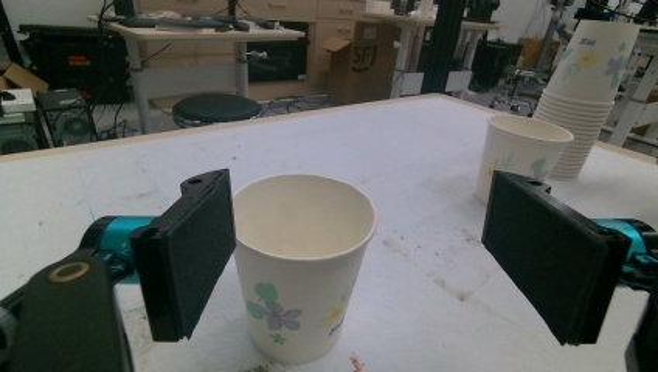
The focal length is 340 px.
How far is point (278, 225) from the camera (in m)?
0.19
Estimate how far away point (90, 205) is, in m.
0.28
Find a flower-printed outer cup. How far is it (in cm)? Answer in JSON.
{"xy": [304, 214], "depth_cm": 18.8}
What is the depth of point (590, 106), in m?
0.36
